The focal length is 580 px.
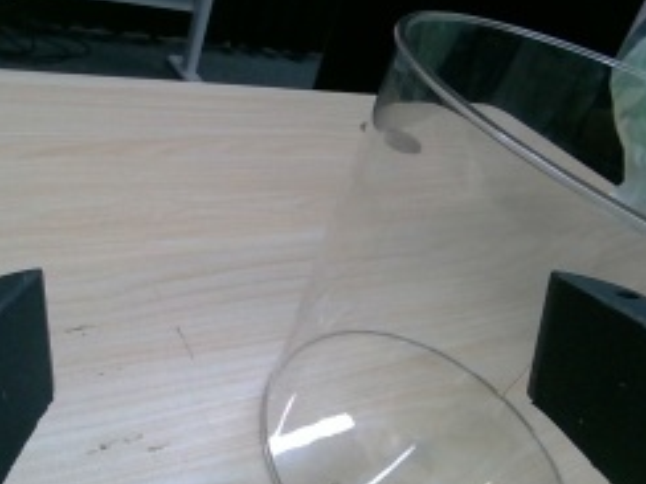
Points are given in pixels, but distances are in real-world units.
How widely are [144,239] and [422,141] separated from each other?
0.201 metres

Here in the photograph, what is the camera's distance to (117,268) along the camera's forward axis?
27.5 centimetres

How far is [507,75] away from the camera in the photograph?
223mm

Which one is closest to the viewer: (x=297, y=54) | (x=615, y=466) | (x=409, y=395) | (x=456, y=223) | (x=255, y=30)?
(x=615, y=466)

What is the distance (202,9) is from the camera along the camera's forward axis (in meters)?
2.009

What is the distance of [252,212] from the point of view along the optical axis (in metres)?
0.360

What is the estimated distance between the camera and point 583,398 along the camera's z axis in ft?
0.313

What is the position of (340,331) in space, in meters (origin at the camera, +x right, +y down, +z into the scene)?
(0.005, 0.027, 0.173)

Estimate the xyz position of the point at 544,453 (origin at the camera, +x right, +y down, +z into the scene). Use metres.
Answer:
(0.052, 0.051, 0.144)

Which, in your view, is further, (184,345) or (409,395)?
(184,345)

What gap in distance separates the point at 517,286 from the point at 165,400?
153 millimetres

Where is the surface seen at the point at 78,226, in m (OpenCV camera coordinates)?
(-0.129, -0.009, 0.289)

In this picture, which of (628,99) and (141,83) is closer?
(628,99)

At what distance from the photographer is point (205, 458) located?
212mm

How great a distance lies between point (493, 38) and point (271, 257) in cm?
16.5

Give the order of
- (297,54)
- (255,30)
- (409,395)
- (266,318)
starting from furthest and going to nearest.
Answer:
(297,54) > (255,30) > (266,318) > (409,395)

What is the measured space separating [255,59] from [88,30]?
2.419 feet

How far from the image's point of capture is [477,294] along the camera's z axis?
0.135m

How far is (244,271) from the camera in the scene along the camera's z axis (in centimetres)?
31.1

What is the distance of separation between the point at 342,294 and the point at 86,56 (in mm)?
2161

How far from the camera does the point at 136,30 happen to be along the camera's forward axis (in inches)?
91.02

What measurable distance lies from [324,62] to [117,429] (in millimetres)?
1559
